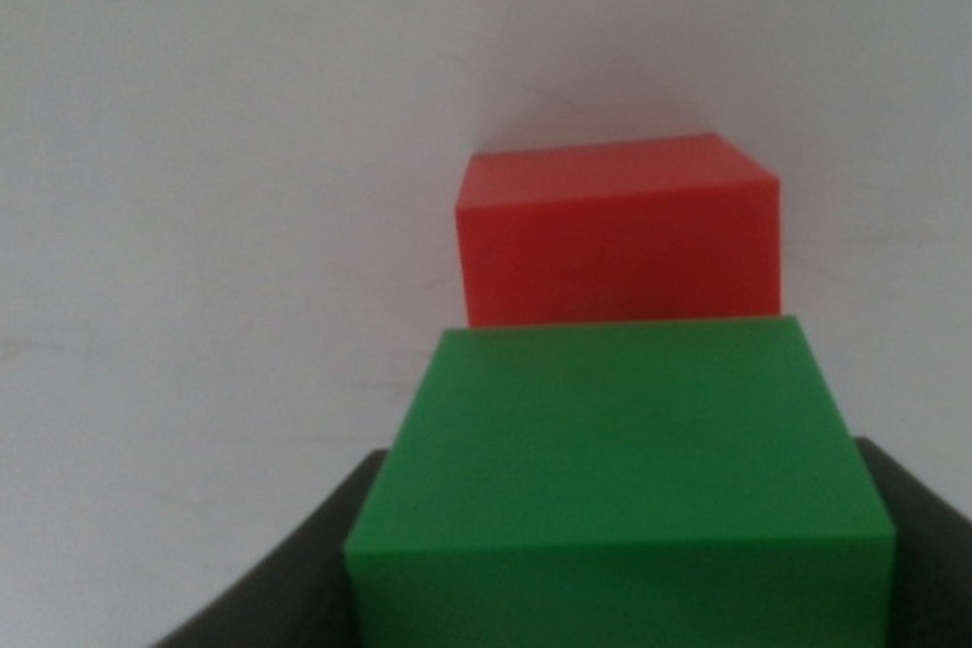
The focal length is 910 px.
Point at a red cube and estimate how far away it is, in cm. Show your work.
Position in the image: (622, 231)
Edge pixels: (459, 235), (779, 223)
Span in pixels = sqrt((779 - 459)**2 + (235 - 223)**2) = 320 px
True span ~ 5.1 cm
Depth = focal length * true span / span in pixels = 910 * 5.1 / 320 = 14.5 cm
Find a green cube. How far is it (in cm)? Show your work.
Position in the image: (626, 503)
Edge pixels: (375, 482), (871, 482)
Span in pixels = 871 - 375 = 496 px
True span ~ 5.4 cm
Depth = focal length * true span / span in pixels = 910 * 5.4 / 496 = 9.9 cm
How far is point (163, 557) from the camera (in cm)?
20.2
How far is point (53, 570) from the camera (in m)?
0.201
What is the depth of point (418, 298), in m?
0.191
